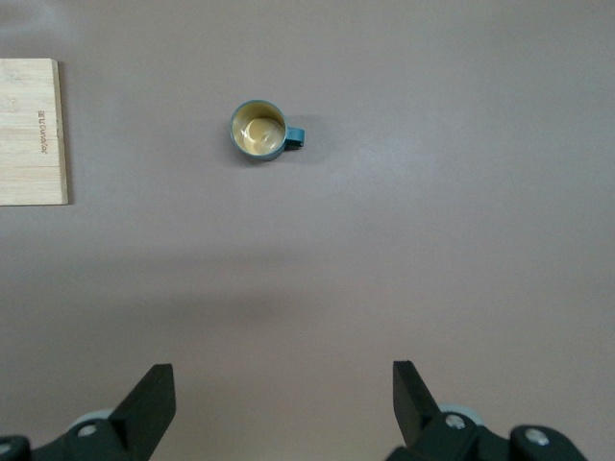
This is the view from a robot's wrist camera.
Please compute the straight-line distance between pixel (10, 313) and pixel (465, 55). Answer in metres. -> 0.910 m.
Camera distance of pixel (426, 245), in metres? -> 0.642 m.
From where this photo was taken, how far away is pixel (465, 55), in metres? -> 0.615 m.
How far is pixel (577, 191) from me, looking through this camera, in metres? -> 0.632 m.
